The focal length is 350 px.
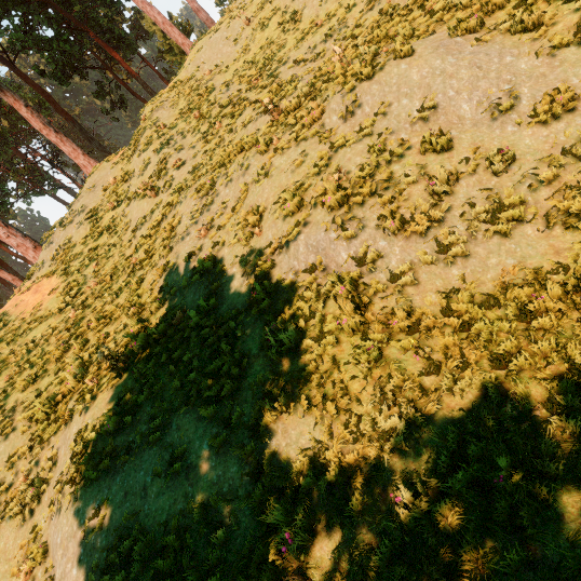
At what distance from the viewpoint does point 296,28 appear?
50.4 feet

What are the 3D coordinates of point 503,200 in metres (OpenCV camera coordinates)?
(3.69, -1.57, 5.70)

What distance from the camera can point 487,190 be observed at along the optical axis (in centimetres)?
597

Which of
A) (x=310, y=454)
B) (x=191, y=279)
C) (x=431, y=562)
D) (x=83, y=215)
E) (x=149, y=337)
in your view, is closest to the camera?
(x=431, y=562)

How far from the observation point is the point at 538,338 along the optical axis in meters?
4.62

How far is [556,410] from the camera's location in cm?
402

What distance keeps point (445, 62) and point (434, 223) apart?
421cm

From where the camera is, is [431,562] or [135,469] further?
[135,469]

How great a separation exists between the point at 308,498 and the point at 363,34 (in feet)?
48.4

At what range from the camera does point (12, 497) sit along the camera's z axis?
30.6 ft

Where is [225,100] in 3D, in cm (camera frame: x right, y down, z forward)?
(-296, -870, 1545)

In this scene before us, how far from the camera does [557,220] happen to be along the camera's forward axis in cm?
525

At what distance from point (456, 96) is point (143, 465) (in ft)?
32.1

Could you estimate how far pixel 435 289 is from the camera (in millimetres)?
5759

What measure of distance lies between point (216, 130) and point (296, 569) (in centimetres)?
1518

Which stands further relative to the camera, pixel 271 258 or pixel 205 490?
pixel 271 258

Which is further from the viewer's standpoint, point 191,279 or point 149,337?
point 191,279

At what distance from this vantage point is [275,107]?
39.4 feet

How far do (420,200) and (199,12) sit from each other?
2248 inches

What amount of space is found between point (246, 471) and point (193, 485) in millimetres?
1070

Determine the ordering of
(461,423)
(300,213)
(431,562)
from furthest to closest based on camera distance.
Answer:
(300,213)
(461,423)
(431,562)

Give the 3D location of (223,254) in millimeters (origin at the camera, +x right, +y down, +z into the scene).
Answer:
(-1856, -1043, 9689)

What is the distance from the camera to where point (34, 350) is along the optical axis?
13002mm
